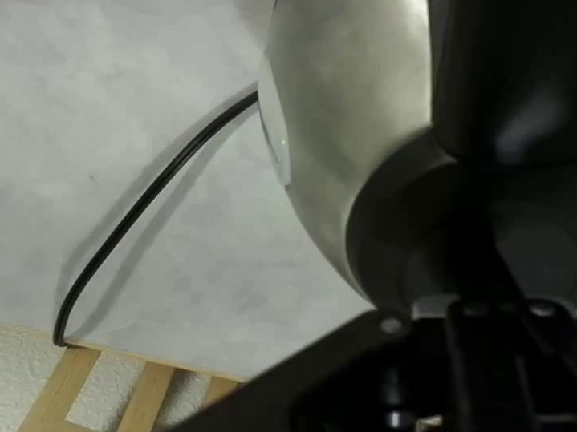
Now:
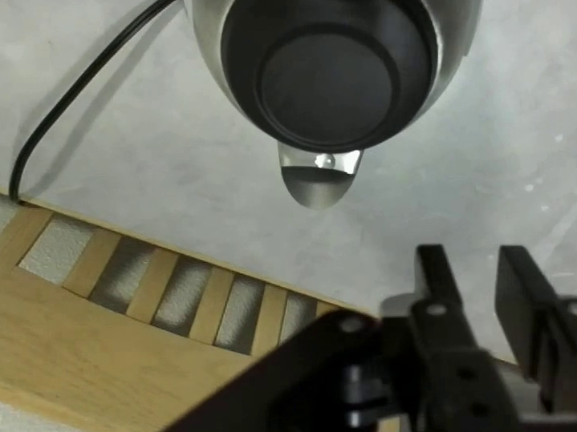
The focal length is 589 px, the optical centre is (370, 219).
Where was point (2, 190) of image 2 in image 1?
[46, 336]
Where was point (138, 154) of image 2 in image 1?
[193, 284]
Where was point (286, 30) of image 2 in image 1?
[445, 216]
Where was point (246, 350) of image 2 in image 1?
out of view
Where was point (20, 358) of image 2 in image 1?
out of view
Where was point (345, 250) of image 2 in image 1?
hidden
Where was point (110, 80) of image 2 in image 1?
[160, 210]
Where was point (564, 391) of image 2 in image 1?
on the gripper
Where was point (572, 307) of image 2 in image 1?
on the gripper
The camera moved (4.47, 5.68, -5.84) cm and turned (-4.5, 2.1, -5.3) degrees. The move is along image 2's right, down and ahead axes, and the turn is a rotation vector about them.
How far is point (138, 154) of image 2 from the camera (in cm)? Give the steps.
Match in image 1: (193, 284)
Lens distortion: small
With the camera's turn undone = (193, 284) rotated by (4.5, -2.1, 5.3) degrees = (167, 220)
Shift in y = 220 − 154 = 66 px
Pixels from centre = 220 − 219 = 1 px
Depth = (focal length × move down − pixels from centre × move ahead) / shift = (589 × 5.68 − 1 × (-5.84)) / 66 = (3345.52 − (-5.84)) / 66 = 3351.36 / 66 = 50.8 cm
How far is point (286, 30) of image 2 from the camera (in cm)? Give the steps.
Match in image 1: (445, 216)
Lens distortion: small
With the camera's turn undone = (445, 216) rotated by (4.5, -2.1, 5.3) degrees = (425, 176)
Shift in y = 176 − 30 = 146 px
Pixels from centre = 176 − 219 = -43 px
Depth = (focal length × move down − pixels from centre × move ahead) / shift = (589 × 5.68 − (-43) × (-5.84)) / 146 = (3345.52 − 251.12) / 146 = 3094.4 / 146 = 21.2 cm
